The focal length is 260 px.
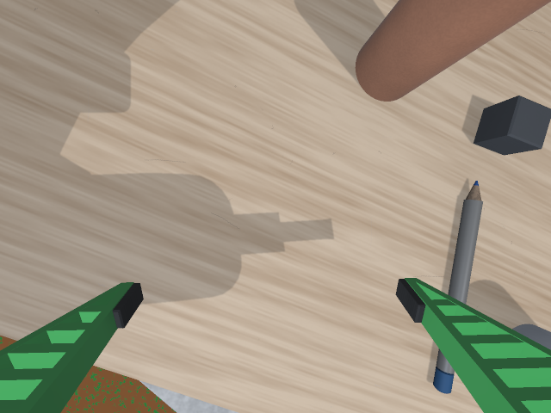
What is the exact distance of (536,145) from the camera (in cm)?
13.1

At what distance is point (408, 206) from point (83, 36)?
0.600 ft

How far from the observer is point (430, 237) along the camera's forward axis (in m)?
0.15

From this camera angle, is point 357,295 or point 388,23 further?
point 357,295

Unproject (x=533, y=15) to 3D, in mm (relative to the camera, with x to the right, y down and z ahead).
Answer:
(150, -111, 152)

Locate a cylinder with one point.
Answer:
[430,40]

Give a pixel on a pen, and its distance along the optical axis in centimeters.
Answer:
(461, 274), 14.2 centimeters

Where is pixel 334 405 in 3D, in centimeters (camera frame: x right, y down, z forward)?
(3.2, 10.8, 14.2)

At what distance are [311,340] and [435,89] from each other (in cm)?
15.3

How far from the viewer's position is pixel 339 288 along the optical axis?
0.463 ft

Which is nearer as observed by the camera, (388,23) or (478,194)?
(388,23)

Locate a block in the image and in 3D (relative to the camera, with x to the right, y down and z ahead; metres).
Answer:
[513, 126], at (0.117, -0.039, 0.129)

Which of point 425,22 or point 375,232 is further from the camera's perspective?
point 375,232

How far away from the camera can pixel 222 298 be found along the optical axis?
0.438 ft

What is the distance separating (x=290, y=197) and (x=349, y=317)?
0.07 meters

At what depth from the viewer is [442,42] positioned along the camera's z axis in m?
0.09

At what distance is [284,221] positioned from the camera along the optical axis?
0.14 m

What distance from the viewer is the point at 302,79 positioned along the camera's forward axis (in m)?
0.14

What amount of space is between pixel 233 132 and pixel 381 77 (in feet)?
0.25

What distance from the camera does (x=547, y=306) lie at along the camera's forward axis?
0.16 meters
